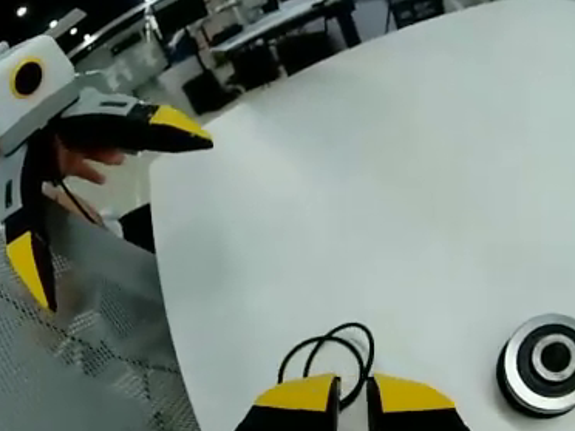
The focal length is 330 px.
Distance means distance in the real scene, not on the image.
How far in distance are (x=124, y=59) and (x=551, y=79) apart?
5718 millimetres

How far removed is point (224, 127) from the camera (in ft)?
1.577

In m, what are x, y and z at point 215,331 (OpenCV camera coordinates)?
(-0.047, 0.071, 0.192)

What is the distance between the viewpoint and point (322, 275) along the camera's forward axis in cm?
19.0

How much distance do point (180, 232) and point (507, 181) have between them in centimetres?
27.7

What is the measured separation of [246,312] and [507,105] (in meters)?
0.282

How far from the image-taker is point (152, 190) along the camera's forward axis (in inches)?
16.52

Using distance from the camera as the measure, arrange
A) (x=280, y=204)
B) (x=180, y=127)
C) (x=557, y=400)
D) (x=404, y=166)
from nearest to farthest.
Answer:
(x=557, y=400)
(x=180, y=127)
(x=404, y=166)
(x=280, y=204)

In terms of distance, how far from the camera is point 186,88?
3.523 meters

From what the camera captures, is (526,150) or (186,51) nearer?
(526,150)

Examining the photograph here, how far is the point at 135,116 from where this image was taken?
206 mm

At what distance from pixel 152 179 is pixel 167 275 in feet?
0.796

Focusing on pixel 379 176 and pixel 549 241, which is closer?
pixel 549 241

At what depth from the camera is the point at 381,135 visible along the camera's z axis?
28.1 cm

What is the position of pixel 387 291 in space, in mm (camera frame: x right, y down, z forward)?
(51, 40, 163)

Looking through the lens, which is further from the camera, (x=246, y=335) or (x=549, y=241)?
(x=246, y=335)

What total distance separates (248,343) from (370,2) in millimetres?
2123

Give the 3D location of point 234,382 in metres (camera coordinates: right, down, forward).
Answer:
(-0.032, 0.089, 0.159)

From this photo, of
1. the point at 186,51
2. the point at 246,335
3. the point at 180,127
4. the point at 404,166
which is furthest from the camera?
the point at 186,51

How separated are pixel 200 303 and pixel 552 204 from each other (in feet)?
0.783

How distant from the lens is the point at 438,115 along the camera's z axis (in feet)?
0.893

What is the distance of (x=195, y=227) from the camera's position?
293 millimetres

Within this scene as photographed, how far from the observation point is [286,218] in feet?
0.803
